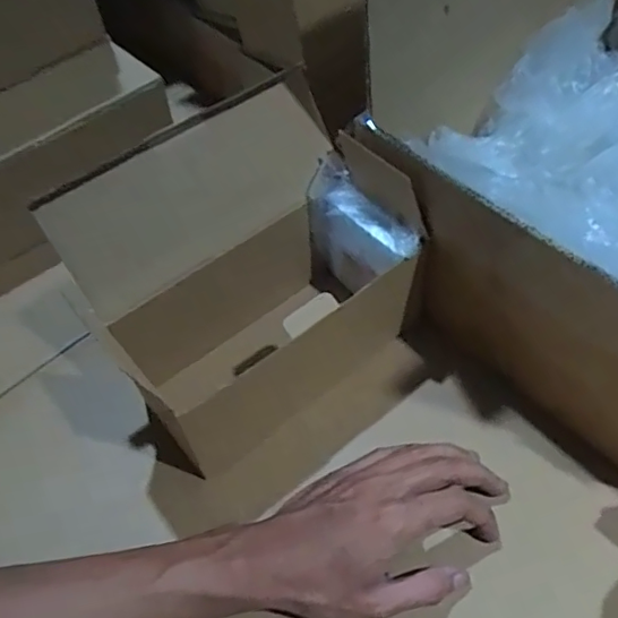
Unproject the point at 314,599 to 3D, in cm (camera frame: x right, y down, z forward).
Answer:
(0.3, 16.8, 36.5)

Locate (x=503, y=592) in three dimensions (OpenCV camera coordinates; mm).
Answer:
(120, 175, 392)

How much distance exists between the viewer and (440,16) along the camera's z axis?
477 millimetres

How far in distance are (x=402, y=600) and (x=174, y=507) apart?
0.170 metres

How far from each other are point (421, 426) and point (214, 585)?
18.4cm

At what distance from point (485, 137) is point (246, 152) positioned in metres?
0.212

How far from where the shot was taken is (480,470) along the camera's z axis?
0.424m

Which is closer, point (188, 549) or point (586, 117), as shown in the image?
point (188, 549)

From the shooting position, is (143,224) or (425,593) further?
(143,224)

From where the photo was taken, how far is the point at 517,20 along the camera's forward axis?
20.63 inches

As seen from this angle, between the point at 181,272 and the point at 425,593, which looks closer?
the point at 425,593

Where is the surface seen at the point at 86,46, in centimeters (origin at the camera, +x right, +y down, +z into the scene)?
(-20.7, -24.4, 59.1)

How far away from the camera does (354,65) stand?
563 millimetres

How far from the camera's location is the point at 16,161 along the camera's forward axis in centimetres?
51.8

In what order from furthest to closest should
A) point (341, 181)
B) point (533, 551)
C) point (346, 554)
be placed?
point (341, 181) → point (533, 551) → point (346, 554)

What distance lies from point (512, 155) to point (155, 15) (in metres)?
0.399

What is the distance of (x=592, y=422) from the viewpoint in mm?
404

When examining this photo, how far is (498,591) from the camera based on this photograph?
0.392 metres

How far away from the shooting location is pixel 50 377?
1.667 ft

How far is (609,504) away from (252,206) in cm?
31.9

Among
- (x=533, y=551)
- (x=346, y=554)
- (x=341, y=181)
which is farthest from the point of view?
(x=341, y=181)

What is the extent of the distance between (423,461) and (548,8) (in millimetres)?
384

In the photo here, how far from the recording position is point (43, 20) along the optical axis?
0.550 m
